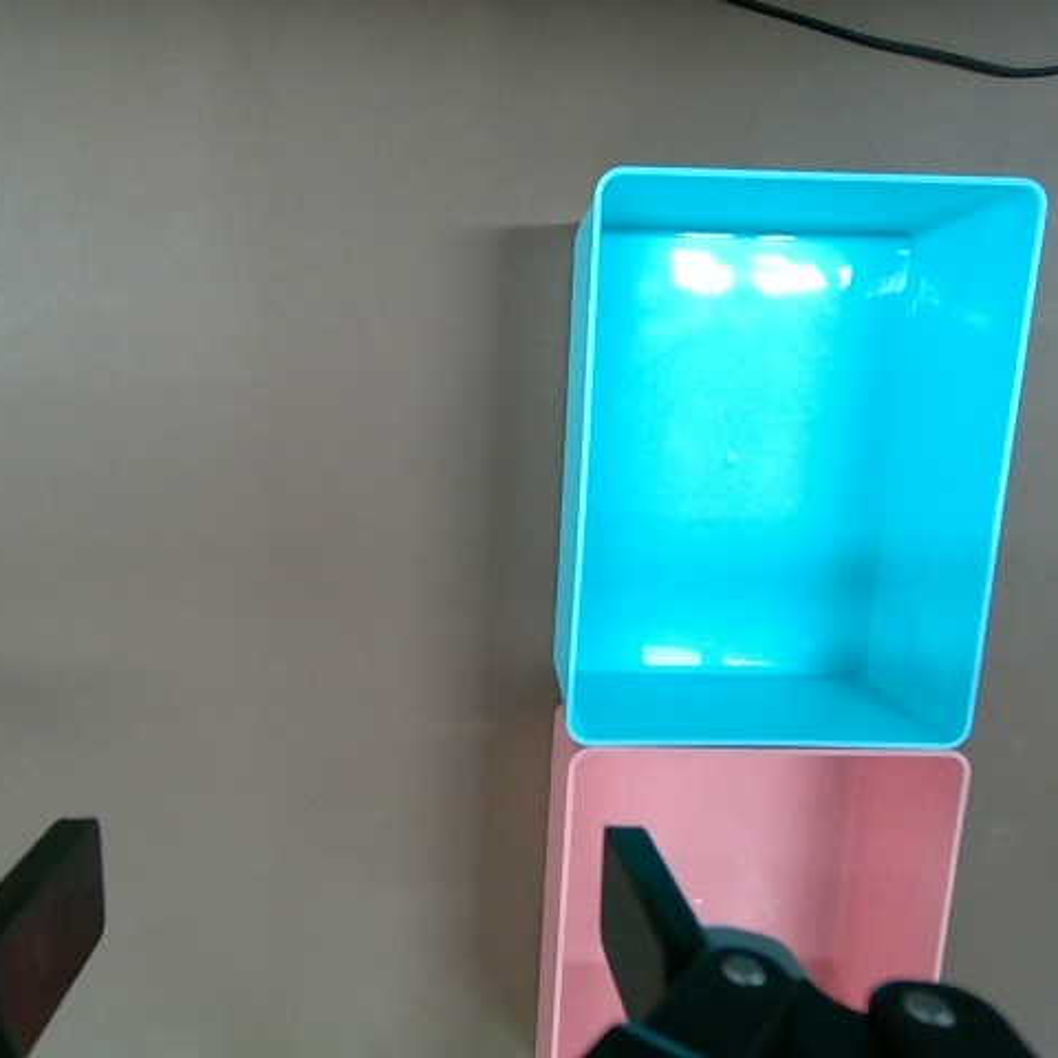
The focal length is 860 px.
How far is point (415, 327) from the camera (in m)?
0.552
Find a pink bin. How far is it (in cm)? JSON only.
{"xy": [823, 849], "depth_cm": 61.3}
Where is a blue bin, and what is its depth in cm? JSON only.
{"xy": [799, 342], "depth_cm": 55.6}
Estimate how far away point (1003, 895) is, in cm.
62.6
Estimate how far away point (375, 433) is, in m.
0.564
